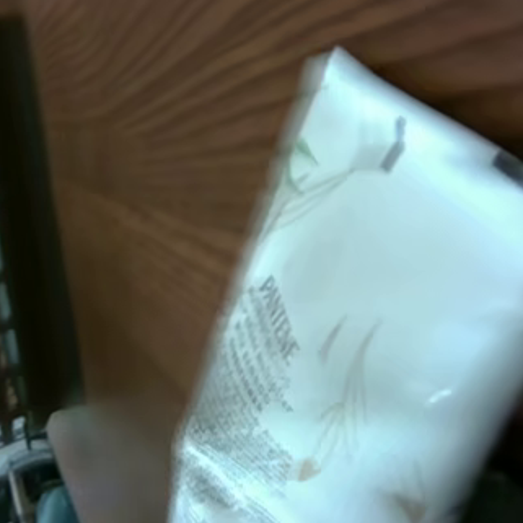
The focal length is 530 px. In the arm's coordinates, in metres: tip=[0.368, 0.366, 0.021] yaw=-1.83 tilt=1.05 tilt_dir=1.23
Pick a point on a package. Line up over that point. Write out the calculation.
Package: at (429, 263)
Where the gripper would land: (272, 446)
Error right in the image ≈ 0.021 m
Error up in the image ≈ 0.042 m
Image right, in the arm's axes = (cos(yaw), sin(yaw)) = (cos(-1.83), sin(-1.83)) = (-0.256, -0.967)
Image up, in the arm's axes = (-sin(yaw), cos(yaw)) = (0.967, -0.256)
Move = error right × image right + error up × image up = 0.021 × (-0.256, -0.967) + 0.042 × (0.967, -0.256) = (0.035, -0.031) m
Goal = tip + move = (0.368, 0.366) + (0.035, -0.031) = (0.403, 0.335) m
Length of the move = √(0.035² + (-0.031)²) = 0.047 m
Lined up before moving (within 0.02 m)? 0.047 ≥ 0.02, so no
